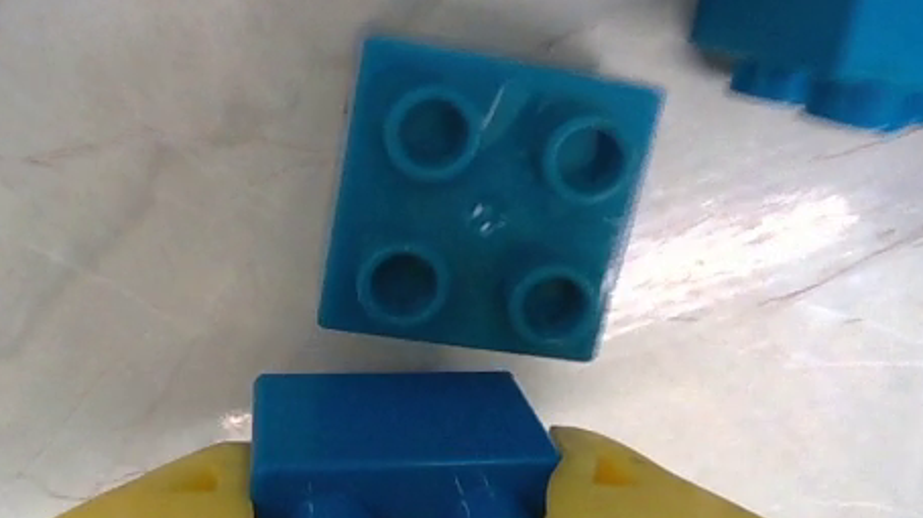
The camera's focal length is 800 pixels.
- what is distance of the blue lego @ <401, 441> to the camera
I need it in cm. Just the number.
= 7.9
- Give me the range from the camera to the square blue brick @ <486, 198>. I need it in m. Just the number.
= 0.083
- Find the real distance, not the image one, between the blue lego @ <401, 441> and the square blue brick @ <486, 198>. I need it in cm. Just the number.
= 2.6
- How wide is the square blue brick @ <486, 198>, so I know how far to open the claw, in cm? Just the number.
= 3.1
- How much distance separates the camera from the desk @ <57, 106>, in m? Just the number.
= 0.097
